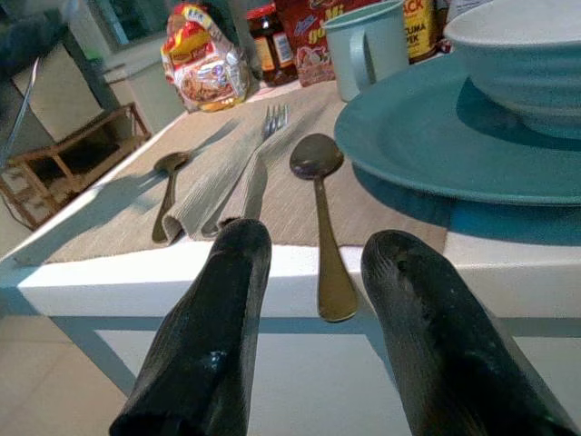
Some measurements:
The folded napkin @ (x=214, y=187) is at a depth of 0.30 meters.
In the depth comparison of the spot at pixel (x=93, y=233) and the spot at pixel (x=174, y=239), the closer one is the spot at pixel (x=174, y=239).
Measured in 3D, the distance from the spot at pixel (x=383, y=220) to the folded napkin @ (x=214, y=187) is 0.16 meters.
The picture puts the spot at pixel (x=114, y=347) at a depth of 0.31 meters.
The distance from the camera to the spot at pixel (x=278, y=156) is 0.31 meters.
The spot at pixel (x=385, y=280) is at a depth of 0.09 meters.
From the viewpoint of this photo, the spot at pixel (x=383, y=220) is 0.20 meters away.
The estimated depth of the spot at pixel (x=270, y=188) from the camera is 0.27 meters.
